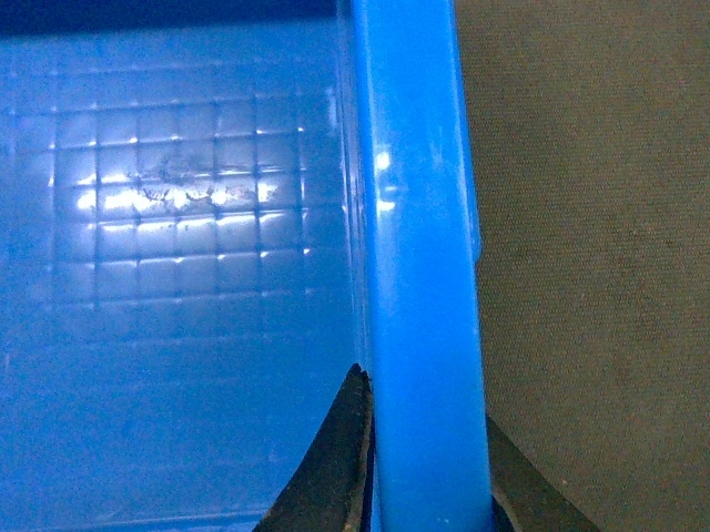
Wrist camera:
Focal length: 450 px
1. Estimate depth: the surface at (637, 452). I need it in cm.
23.0
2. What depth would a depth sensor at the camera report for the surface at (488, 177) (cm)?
25.1
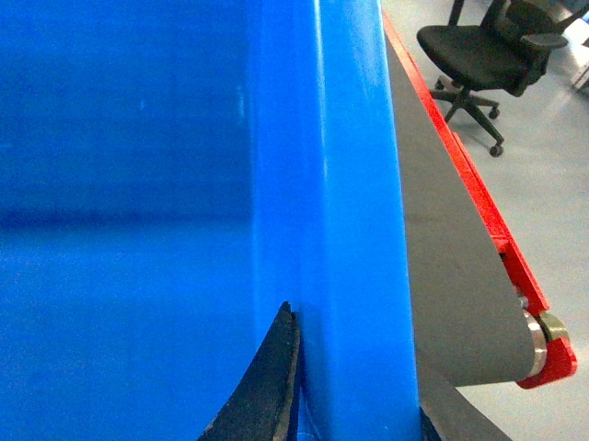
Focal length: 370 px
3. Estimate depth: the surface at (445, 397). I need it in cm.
6.3
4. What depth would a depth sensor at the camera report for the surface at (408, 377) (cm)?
6.4
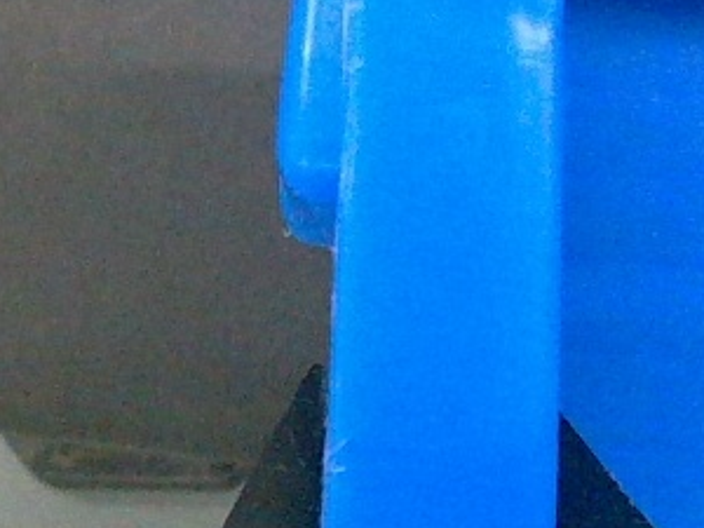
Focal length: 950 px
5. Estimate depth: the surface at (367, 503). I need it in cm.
6.4
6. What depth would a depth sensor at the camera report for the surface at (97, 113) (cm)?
41.8
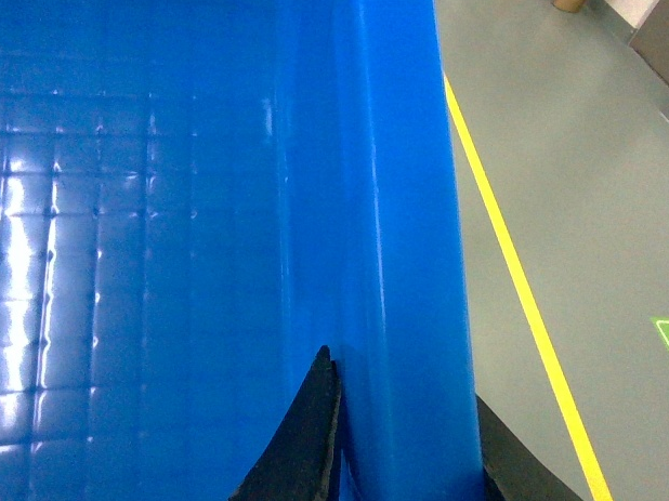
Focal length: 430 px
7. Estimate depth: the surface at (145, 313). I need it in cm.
21.0
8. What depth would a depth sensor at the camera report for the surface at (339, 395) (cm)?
7.6
